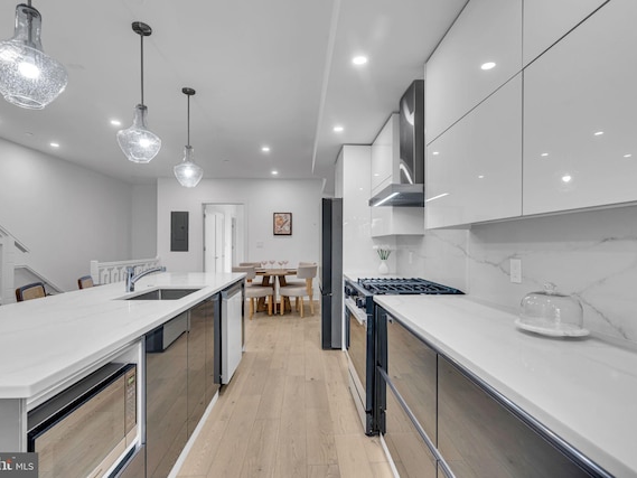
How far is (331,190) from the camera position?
6831mm

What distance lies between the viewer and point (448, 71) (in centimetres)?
158

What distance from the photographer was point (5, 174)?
4.44 metres

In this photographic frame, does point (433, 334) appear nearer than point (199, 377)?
Yes

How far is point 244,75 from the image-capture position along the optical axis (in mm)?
2603

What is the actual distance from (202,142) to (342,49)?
321cm

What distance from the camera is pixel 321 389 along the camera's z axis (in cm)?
258

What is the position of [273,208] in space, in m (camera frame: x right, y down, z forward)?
(-0.99, -0.67, 6.72)

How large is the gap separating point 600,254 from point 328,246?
2.56m

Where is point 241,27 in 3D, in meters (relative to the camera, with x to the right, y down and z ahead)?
(-0.51, -1.41, 2.01)

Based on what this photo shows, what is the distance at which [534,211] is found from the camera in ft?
3.27

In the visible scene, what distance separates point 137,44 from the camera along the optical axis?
7.22ft

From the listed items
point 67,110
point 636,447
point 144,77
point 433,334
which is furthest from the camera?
point 67,110

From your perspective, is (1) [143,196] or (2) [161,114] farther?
(1) [143,196]

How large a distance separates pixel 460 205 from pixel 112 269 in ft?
19.4

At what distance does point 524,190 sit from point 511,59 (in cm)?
49

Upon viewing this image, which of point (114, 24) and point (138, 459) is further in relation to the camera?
point (114, 24)

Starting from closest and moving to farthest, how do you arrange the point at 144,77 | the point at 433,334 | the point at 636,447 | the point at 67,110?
1. the point at 636,447
2. the point at 433,334
3. the point at 144,77
4. the point at 67,110

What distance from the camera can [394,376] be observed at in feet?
4.95

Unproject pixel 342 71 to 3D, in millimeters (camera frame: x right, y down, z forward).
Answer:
(158, -1124, 2021)

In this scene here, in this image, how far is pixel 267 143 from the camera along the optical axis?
4.40 metres

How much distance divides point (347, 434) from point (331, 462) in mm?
279

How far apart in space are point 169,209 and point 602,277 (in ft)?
23.1
